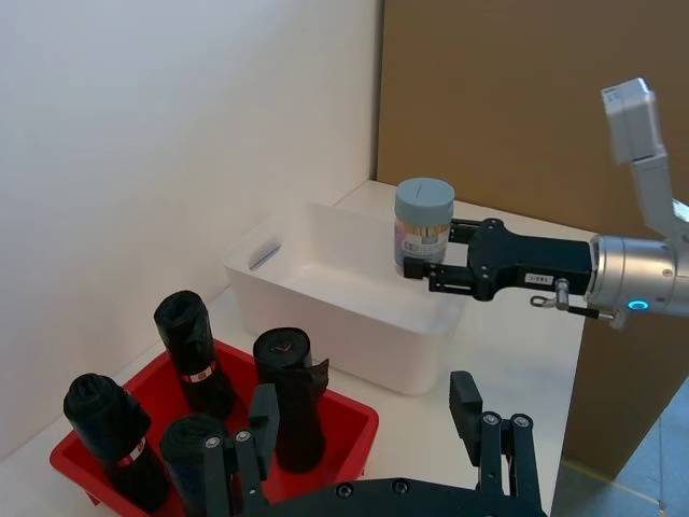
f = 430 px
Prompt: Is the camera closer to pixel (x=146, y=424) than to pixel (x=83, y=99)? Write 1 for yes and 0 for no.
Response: 1

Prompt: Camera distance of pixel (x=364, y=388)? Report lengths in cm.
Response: Roughly 50.7 cm.

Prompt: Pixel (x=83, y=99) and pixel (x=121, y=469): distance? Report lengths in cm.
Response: That's roughly 33.3 cm.

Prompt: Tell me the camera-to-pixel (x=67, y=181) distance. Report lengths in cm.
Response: Looks like 40.7 cm.

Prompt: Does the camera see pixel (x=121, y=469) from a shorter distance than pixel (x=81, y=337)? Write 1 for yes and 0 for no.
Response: 1

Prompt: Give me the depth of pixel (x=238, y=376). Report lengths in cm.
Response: Around 46.2 cm.

